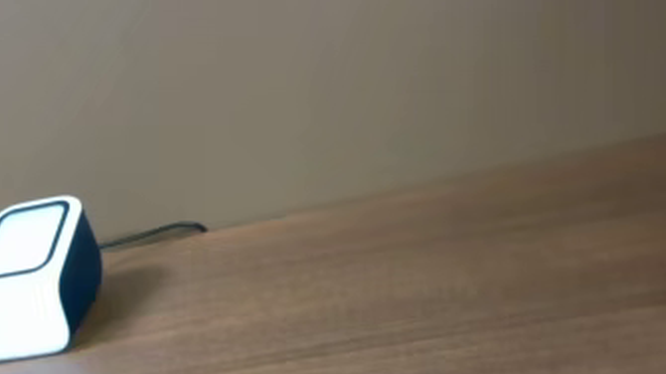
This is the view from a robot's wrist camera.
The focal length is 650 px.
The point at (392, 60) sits 584 mm from the camera.
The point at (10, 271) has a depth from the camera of 481 mm.
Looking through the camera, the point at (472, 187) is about 602 mm away.
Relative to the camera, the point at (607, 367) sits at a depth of 361 mm.
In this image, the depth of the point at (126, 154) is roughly 603 mm.
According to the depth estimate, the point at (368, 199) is 625 mm from the camera.
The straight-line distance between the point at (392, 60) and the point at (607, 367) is 322 mm.
